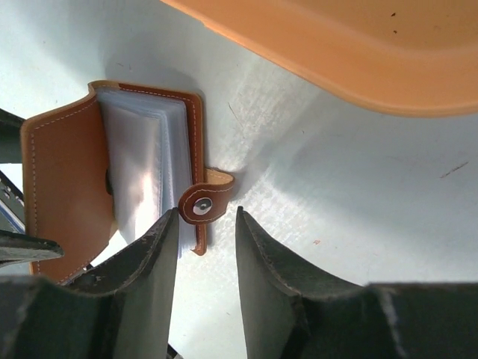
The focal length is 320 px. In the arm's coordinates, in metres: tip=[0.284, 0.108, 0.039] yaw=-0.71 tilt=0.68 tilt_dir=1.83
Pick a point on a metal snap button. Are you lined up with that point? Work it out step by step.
Metal snap button: pixel (203, 205)
Spot straight below the gripper: (206, 216)
Offset right in the image ≈ -0.002 m
Offset up in the image ≈ 0.005 m
Image right, in the arm's axes = (cos(yaw), sin(yaw)) = (cos(-0.71), sin(-0.71)) = (0.758, -0.652)
Image up, in the arm's axes = (-sin(yaw), cos(yaw)) = (0.652, 0.758)
Move = offset right × image right + offset up × image up = -0.002 × (0.758, -0.652) + 0.005 × (0.652, 0.758) = (0.002, 0.005) m
New position = tip + move = (0.284, 0.108) + (0.002, 0.005) = (0.286, 0.113) m
Distance to move = √(0.002² + 0.005²) = 0.005 m
Lined up (within 0.02 m)? 0.005 < 0.02, so yes
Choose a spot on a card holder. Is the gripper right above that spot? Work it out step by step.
Card holder: pixel (71, 205)
Spot straight below the gripper: (206, 216)
Offset right in the image ≈ -0.066 m
Offset up in the image ≈ -0.004 m
Image right, in the arm's axes = (cos(yaw), sin(yaw)) = (cos(-0.71), sin(-0.71)) = (0.758, -0.652)
Image up, in the arm's axes = (-sin(yaw), cos(yaw)) = (0.652, 0.758)
Move = offset right × image right + offset up × image up = -0.066 × (0.758, -0.652) + (-0.004) × (0.652, 0.758) = (-0.053, 0.040) m
New position = tip + move = (0.284, 0.108) + (-0.053, 0.040) = (0.231, 0.148) m
Distance to move = √((-0.053)² + 0.040²) = 0.066 m
Lined up (within 0.02 m)? 0.066 ≥ 0.02, so no
